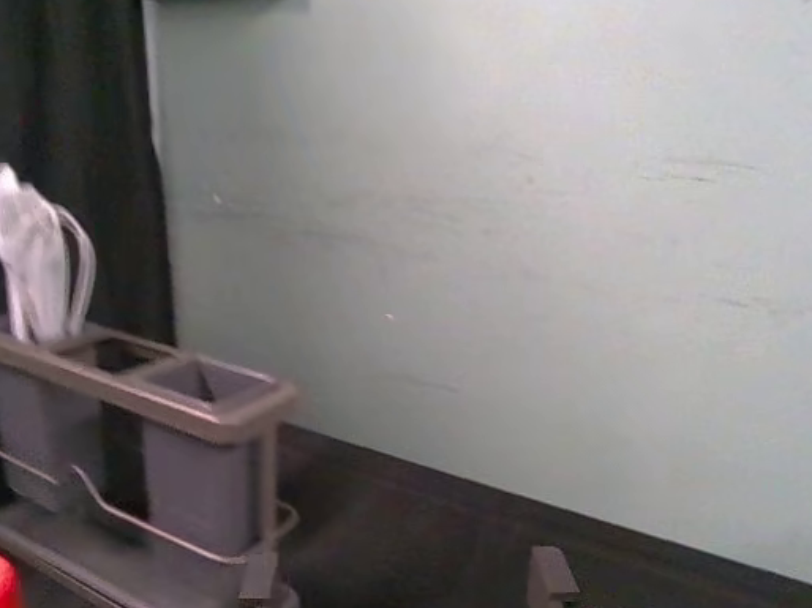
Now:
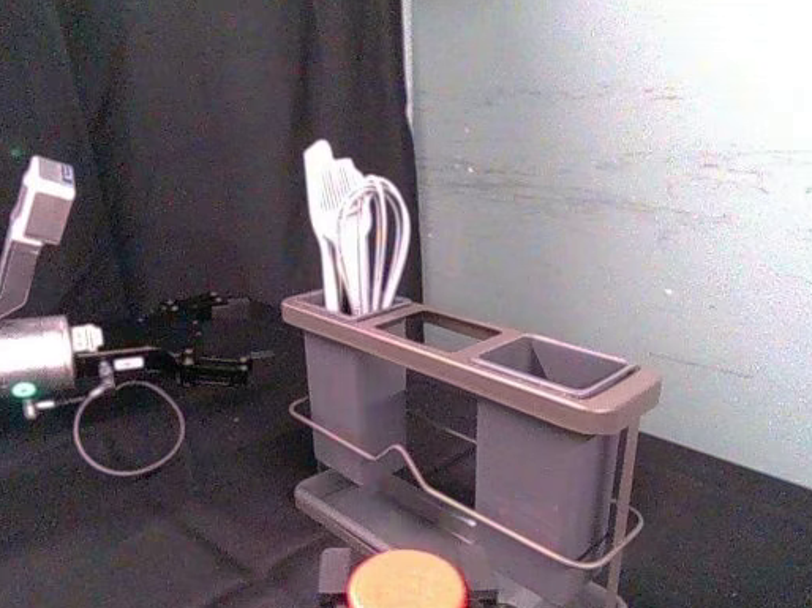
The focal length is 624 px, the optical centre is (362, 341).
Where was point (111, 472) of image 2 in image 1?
out of view
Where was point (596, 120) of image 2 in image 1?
[325, 162]
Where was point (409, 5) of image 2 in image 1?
[154, 35]
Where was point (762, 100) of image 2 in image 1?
[450, 157]
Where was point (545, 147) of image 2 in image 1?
[283, 183]
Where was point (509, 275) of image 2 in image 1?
[256, 302]
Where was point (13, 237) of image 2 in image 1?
out of view
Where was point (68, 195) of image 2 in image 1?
out of view
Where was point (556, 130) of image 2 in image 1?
[292, 168]
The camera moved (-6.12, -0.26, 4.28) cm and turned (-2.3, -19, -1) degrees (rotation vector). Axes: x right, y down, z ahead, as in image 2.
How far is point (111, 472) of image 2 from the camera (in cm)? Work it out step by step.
Same point in image 1: out of view, so can't triangulate
Depth by eye ≈ 52.4 cm
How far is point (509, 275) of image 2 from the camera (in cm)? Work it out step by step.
Same point in image 1: (256, 302)
Lens distortion: small
With the camera's turn undone = (256, 302) rotated by (2.3, 19, 1) degrees = (466, 277)
Parallax in x = 466 - 509 = -43 px
Pixels from centre = 466 - 362 = 104 px
Depth = (focal length × move right - pixels from centre × move ahead) / parallax = (624 × (-6.12) - 104 × 4.28) / (-43) = (-3818.88 - 445.12) / (-43) = -4264 / (-43) = 99.2 cm
